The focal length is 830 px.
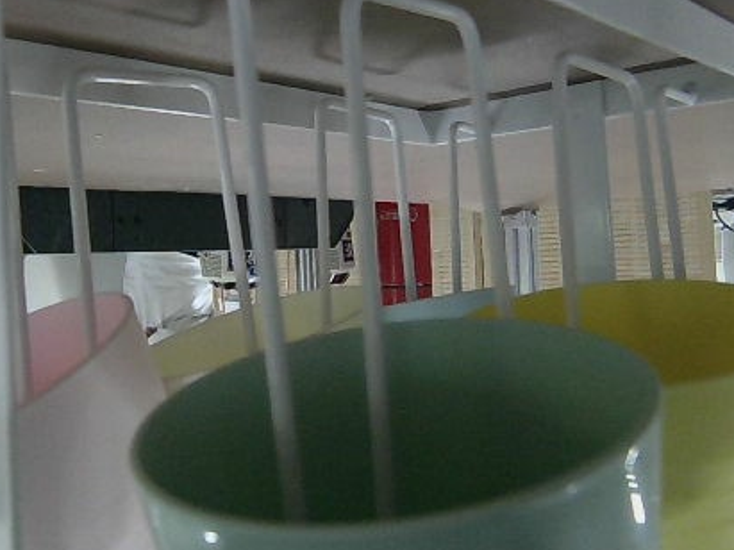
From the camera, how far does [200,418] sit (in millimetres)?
147

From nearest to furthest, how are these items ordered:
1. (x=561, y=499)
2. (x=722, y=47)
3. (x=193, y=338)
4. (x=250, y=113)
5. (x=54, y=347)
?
(x=561, y=499) < (x=250, y=113) < (x=54, y=347) < (x=722, y=47) < (x=193, y=338)

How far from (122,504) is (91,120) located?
0.200 metres

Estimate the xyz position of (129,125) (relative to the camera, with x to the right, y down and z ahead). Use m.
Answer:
(-0.098, -0.062, 0.335)

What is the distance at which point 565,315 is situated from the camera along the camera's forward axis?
0.211 m

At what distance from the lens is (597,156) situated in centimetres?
29.8

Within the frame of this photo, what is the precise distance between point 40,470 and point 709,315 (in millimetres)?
149

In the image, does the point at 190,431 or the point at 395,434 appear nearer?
the point at 190,431

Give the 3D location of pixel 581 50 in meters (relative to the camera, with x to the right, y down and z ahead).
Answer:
(0.065, -0.068, 0.254)

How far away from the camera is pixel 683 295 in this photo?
0.209 metres

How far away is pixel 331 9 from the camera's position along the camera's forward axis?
19.8cm

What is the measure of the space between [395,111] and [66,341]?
17.7cm

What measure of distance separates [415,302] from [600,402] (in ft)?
0.413

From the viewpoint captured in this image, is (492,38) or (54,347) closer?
(54,347)

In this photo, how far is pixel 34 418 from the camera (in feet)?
0.481

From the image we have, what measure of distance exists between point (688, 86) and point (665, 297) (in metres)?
0.099

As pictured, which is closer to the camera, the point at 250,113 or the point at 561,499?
the point at 561,499

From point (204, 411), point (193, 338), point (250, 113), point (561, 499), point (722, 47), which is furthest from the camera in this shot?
point (193, 338)

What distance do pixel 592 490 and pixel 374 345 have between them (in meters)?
0.056

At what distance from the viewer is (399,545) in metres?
0.088

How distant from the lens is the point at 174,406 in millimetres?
143

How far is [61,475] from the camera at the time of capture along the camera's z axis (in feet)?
0.496

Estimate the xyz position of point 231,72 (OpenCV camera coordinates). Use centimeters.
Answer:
(-4.2, -6.3, 25.4)
